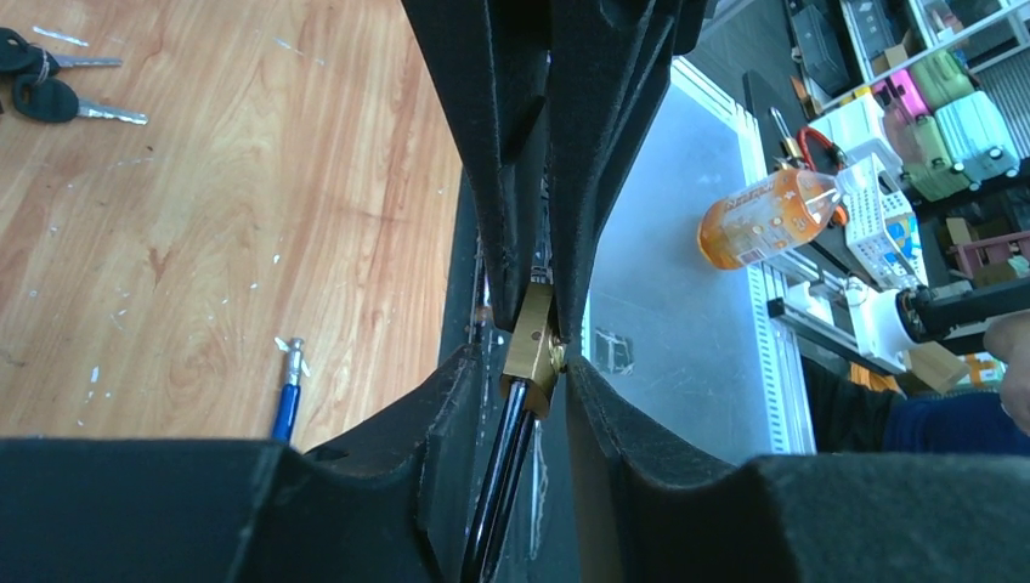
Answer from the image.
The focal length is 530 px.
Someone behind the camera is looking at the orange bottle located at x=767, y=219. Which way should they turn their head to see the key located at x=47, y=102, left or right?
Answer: Left.
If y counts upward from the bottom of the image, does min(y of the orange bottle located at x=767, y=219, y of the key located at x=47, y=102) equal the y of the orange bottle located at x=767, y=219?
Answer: Yes.
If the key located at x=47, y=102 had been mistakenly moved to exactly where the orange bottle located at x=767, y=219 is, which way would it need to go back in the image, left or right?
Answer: Left.
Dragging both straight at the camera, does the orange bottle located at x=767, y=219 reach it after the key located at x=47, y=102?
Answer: Yes.
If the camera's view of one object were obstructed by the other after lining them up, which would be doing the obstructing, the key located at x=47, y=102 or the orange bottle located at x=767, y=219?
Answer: The key.
